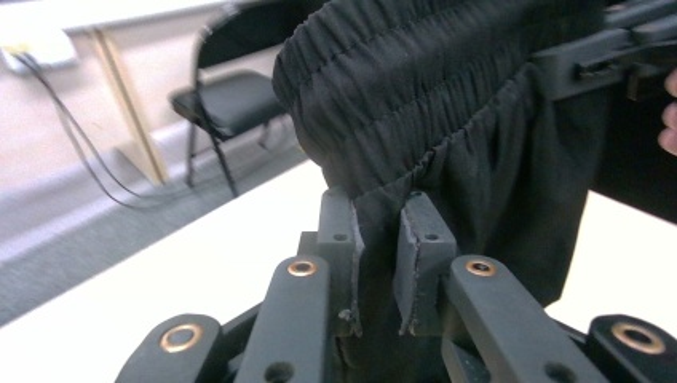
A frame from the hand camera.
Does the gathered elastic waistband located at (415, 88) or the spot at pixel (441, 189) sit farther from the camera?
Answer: spot at pixel (441, 189)
